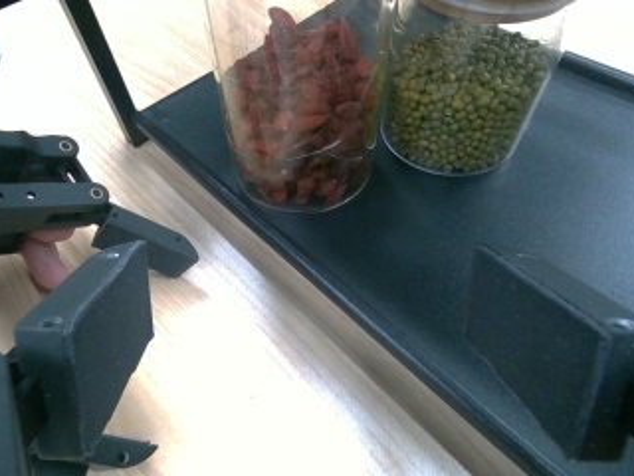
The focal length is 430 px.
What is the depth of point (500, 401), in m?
0.137
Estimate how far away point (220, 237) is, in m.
0.206
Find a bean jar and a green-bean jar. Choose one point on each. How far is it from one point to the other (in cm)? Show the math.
Bean jar: at (300, 50), depth ≈ 13.2 cm
Green-bean jar: at (476, 48), depth ≈ 15.0 cm
Offset in the image plane ≈ 6.4 cm
Depth offset = 15.0 − 13.2 = 1.8 cm
Straight-line distance = √(offset in the image plane² + depth offset²) = √(6.4² + 1.8²) = 6.6 cm
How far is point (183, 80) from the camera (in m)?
0.285
